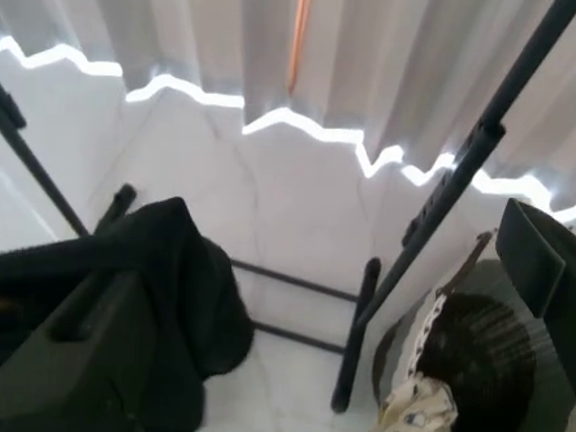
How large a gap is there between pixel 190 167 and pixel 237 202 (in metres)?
0.183

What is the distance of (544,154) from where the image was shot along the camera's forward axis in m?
1.170

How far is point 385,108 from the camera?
45.69 inches

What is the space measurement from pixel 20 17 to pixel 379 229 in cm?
124.0

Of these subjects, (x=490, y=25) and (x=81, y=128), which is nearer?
(x=490, y=25)

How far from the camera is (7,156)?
4.044 ft

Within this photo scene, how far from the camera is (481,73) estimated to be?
1003 millimetres

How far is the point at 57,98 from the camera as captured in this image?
1348 millimetres

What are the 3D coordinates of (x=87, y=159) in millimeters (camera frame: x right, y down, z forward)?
(-576, -163, 1249)

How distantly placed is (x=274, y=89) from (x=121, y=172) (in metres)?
0.510

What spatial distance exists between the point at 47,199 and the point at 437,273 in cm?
108.3

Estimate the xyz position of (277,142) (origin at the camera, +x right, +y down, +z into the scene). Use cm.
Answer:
(-2.9, -22.8, 132.0)

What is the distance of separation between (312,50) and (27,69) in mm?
938

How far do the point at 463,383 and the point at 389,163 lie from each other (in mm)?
665

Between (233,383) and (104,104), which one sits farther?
(104,104)

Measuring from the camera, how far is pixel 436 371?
982 mm

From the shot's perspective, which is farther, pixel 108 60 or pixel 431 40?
pixel 108 60

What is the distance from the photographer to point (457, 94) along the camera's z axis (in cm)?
106.5

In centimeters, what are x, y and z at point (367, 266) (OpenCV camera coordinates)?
(21.3, 13.4, 111.2)

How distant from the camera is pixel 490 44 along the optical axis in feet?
3.072

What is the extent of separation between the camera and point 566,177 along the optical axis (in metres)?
1.190
